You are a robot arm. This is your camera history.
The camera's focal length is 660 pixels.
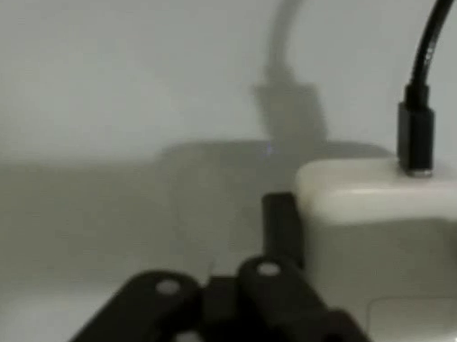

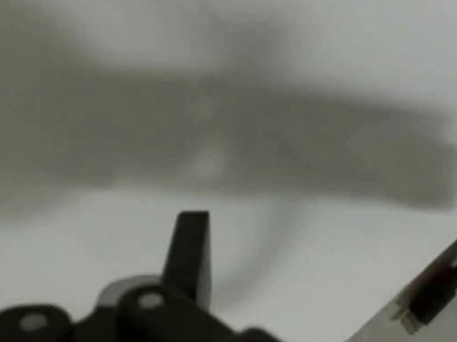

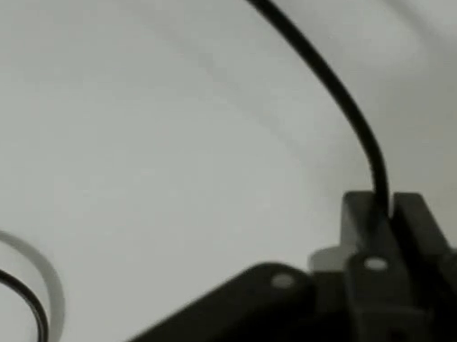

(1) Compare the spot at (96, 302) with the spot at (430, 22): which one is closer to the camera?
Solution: The spot at (430, 22)
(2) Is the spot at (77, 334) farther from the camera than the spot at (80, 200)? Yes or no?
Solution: Yes
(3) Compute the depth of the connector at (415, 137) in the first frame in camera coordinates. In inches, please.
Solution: About 6.1 in
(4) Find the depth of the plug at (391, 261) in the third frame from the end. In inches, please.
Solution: About 5.9 in
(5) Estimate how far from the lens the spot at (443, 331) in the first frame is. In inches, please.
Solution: About 6.1 in
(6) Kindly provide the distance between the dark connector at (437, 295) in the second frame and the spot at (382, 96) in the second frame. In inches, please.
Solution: About 2.7 in
